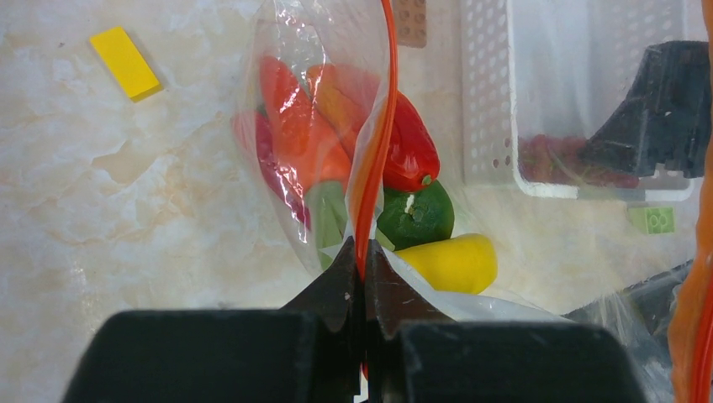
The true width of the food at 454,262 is 3 centimeters.
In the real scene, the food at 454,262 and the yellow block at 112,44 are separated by 29 centimeters, point to point.
